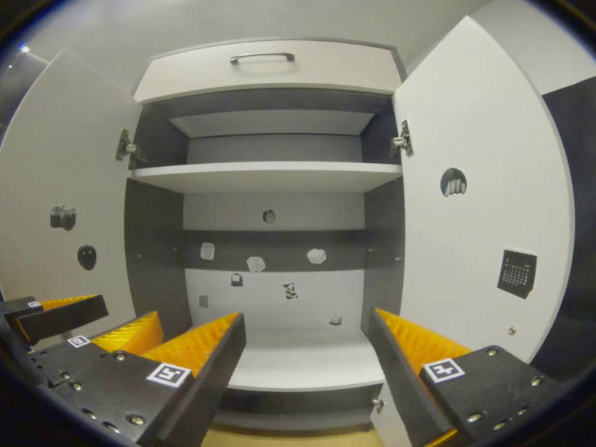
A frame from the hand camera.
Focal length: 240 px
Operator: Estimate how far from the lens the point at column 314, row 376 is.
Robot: The range from the camera to the point at column 314, row 376 is 45.6 cm.
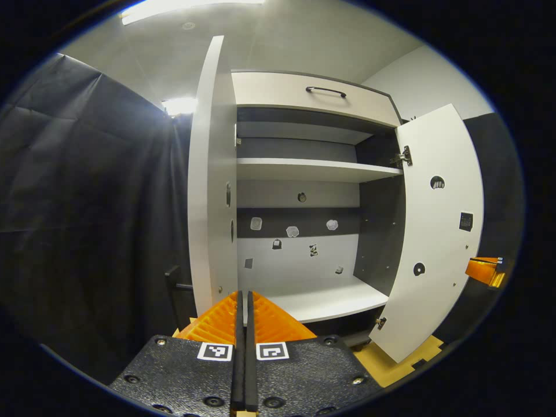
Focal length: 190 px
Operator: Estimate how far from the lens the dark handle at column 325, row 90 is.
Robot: The range from the camera to the dark handle at column 325, row 90 is 36.7 cm.
